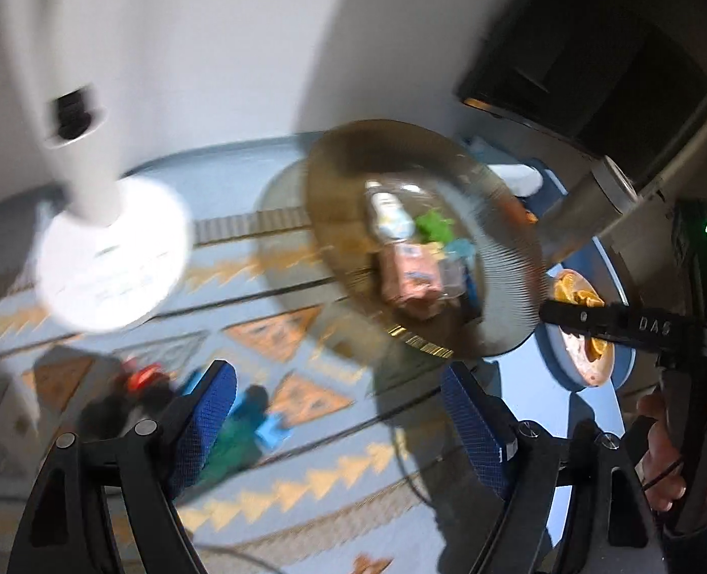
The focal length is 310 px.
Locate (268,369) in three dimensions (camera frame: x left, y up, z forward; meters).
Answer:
(0.066, -0.064, 0.230)

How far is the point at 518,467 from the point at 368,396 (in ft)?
0.630

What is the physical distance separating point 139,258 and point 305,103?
0.736 feet

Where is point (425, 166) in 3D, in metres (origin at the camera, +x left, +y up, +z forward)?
(-0.092, 0.150, 0.363)

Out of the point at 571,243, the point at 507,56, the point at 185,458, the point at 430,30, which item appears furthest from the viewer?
the point at 571,243

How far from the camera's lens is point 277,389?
22.6cm

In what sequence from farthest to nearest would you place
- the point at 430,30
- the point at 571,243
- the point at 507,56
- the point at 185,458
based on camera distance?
the point at 571,243, the point at 430,30, the point at 507,56, the point at 185,458

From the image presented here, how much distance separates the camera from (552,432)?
0.297 m

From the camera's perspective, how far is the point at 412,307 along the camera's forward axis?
0.283m

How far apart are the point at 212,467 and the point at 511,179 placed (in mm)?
495

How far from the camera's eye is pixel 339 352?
257 mm

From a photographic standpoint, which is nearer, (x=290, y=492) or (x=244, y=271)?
(x=290, y=492)

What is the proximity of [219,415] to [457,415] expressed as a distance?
83mm

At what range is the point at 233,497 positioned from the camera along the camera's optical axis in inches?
6.93

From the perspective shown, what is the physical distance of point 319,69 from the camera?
249 mm

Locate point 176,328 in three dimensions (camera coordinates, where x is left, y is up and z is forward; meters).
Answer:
(0.139, -0.034, 0.216)

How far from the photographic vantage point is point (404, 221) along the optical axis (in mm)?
322

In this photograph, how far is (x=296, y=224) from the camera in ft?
0.988

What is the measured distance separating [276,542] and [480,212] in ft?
1.365

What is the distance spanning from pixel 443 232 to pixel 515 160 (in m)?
0.209

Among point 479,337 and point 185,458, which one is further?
point 479,337

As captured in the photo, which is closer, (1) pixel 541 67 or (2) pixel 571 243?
(1) pixel 541 67

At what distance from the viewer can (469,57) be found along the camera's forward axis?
10.92 inches
